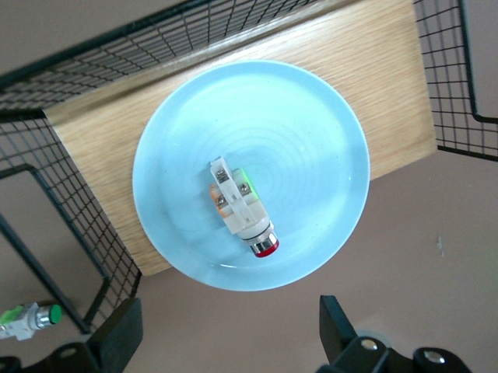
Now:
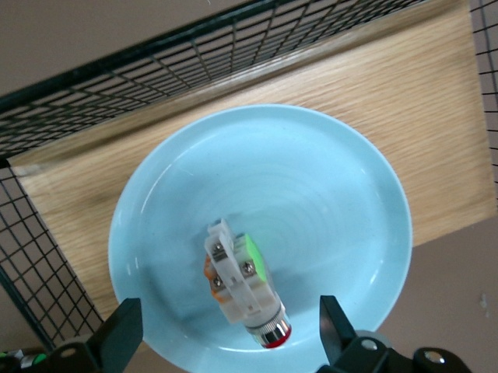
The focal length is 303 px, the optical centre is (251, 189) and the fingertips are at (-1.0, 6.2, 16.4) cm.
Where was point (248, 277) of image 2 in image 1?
[245, 195]
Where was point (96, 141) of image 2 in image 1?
[116, 94]
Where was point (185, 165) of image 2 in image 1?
[190, 112]
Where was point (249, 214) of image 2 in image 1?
[242, 153]
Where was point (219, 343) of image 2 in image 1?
[221, 261]
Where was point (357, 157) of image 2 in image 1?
[326, 104]
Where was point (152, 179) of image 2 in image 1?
[164, 124]
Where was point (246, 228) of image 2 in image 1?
[240, 164]
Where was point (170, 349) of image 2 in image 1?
[183, 265]
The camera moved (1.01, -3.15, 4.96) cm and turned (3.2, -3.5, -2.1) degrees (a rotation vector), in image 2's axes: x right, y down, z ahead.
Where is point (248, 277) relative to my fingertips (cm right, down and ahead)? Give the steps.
Match in image 1: (245, 195)
Lens distortion: small
With the camera's turn undone = (245, 195) rotated by (-3.2, 3.5, 2.1) degrees = (263, 212)
Disparity in y = 212 - 277 = -65 px
Pixels from centre = 212 - 189 = 23 px
Depth = (focal length · move down - pixels from centre · move ahead) / disparity = (303 · (-3.15) - 23 · 4.96) / (-65) = (-954.45 - 114.08) / (-65) = -1068.53 / (-65) = 16.4 cm
Right of the camera = (x - centre x) · depth / focal length = (248 - 251) · 16.4 / 303 = -0.2 cm
Down from the camera = (y - centre y) · depth / focal length = (277 - 189) · 16.4 / 303 = 4.8 cm
From the fingertips = (right, down, depth) - fingertips = (-0.2, 4.8, 16.4) - (-1.0, 6.2, 16.4) = (0.8, -1.4, 0.0) cm
Is that point where the fingertips would close? maybe
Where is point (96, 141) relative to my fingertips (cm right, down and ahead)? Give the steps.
Match in image 1: (116, 94)
Lens distortion: small
With the camera's turn undone = (116, 94) rotated by (-3.2, 3.5, 2.1) degrees = (143, 110)
Disparity in x = 143 - 96 = 47 px
Pixels from centre = 143 - 251 = -108 px
Depth = (focal length · move right - pixels from centre · move ahead) / disparity = (303 · 1.01 - (-108) · 4.96) / 47 = (306.03 - (-535.68)) / 47 = 841.71 / 47 = 17.9 cm
Right of the camera ≈ -9.3 cm
Down from the camera ≈ -2.9 cm
From the fingertips = (right, down, depth) - fingertips = (-9.3, -2.9, 17.9) - (-1.0, 6.2, 16.4) = (-8.3, -9.1, 1.5) cm
Is that point where the fingertips would close? no
